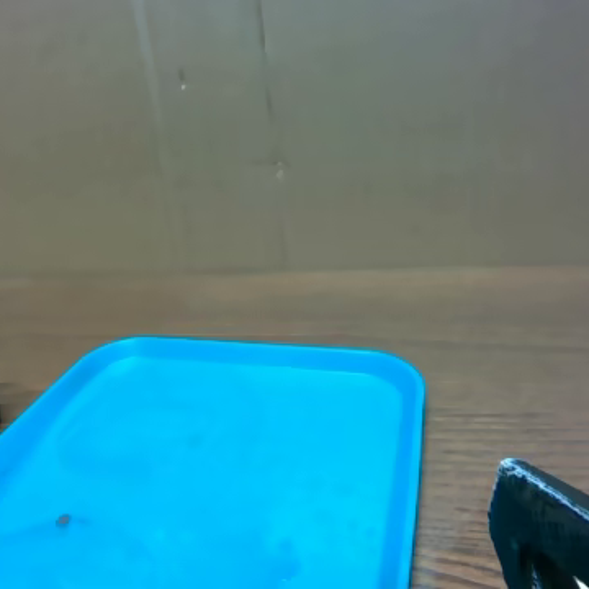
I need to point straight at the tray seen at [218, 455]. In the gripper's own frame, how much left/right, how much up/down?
left by 1.2 cm, down by 18.3 cm

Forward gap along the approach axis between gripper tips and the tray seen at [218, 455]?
21.5 cm

